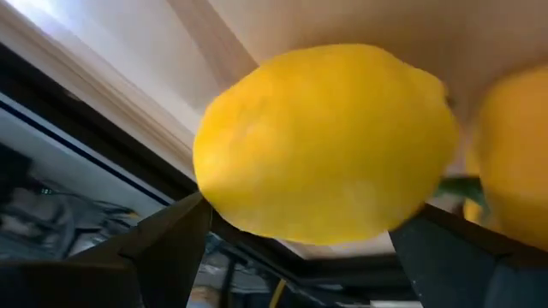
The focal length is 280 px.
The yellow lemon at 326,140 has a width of 7.4 cm.
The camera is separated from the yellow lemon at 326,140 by 6.8 cm.
